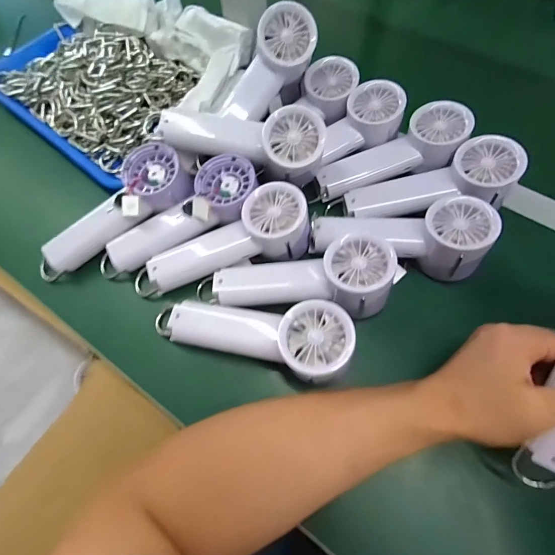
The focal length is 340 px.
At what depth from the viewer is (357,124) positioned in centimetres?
39.8

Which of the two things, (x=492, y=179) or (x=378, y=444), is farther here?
(x=492, y=179)

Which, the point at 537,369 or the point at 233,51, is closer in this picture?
the point at 537,369

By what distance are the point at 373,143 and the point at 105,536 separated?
0.430 meters

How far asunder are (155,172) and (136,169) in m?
0.021

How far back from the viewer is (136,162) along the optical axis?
37.2 cm

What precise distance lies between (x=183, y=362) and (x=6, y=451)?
0.312 metres

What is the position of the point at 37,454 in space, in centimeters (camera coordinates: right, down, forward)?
(-21.5, 15.9, 30.0)

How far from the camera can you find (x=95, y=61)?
0.460 metres

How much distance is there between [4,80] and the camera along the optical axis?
481 mm

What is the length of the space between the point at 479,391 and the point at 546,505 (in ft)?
0.460

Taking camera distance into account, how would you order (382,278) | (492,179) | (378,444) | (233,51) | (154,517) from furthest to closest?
1. (233,51)
2. (492,179)
3. (382,278)
4. (378,444)
5. (154,517)

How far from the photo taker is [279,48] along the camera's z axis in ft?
1.223

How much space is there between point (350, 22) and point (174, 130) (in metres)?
0.676

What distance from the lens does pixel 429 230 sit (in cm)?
32.5

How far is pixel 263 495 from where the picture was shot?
24.7 centimetres

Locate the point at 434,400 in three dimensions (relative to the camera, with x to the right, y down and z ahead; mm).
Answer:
(116, 91, 254)

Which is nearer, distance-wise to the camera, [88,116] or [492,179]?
[492,179]

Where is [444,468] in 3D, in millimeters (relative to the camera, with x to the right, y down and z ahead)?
(148, 170, 303)

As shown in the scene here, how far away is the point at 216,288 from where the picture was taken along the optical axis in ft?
1.106

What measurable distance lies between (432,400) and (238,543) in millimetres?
170

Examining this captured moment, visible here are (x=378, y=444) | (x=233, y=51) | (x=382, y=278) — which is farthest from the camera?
(x=233, y=51)

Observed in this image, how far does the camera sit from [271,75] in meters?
0.393
